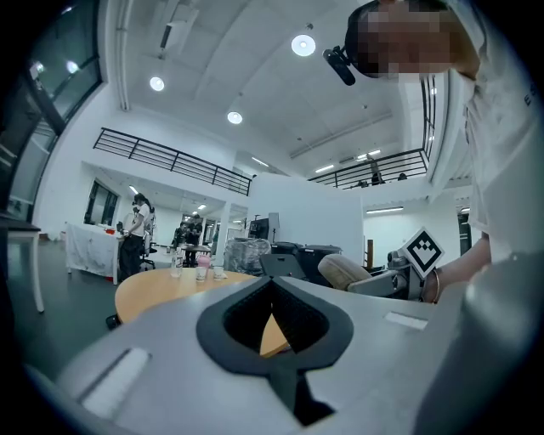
Tell me the distance between the camera and the table at (161, 289). Answer in m.
0.48 metres.
How far does point (223, 186) lie from the point of view of this shot? Answer in m.
4.83 metres.
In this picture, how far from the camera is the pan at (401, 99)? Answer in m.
I can't answer that: there isn't a pan in the photo.
Let me check the distance from point (266, 210) to point (217, 134). Answer in m.
3.78 metres.
